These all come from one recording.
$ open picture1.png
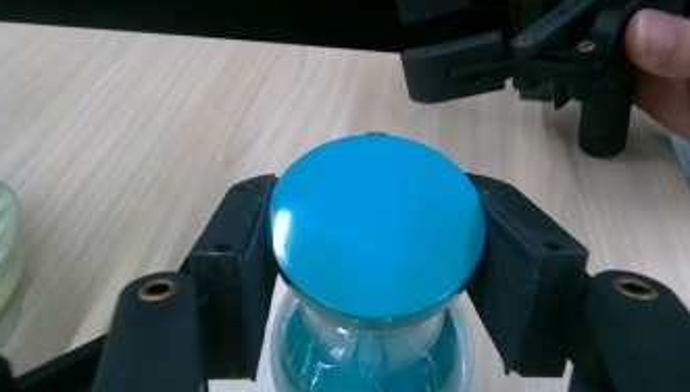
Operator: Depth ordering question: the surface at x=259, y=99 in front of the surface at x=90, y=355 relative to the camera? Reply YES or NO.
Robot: NO
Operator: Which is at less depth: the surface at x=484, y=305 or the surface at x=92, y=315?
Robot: Closer: the surface at x=484, y=305
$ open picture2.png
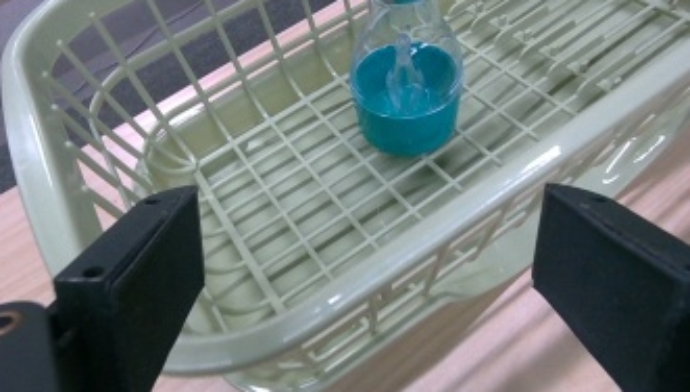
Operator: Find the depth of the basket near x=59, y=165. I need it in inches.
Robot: The depth is 6.3 in.
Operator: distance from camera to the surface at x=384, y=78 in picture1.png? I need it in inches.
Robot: 12.6 in from the camera.
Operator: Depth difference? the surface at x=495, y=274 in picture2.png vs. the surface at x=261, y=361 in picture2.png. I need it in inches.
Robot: 5.8 in farther.
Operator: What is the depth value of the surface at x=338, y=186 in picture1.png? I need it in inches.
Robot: It's 3.2 in away.
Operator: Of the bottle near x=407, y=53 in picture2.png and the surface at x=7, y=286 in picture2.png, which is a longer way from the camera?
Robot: I'd go with the surface at x=7, y=286 in picture2.png.
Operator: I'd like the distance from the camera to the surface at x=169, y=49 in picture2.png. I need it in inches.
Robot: Around 10.5 in.
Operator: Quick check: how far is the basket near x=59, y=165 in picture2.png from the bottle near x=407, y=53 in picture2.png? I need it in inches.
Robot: Straight line: 6.4 in.
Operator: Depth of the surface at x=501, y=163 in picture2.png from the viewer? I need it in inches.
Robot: 10.6 in from the camera.
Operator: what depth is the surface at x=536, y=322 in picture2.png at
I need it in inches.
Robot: The camera is 9.9 in from the surface at x=536, y=322 in picture2.png.
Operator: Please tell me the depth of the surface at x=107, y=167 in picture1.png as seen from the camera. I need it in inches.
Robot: Roughly 10.7 in.
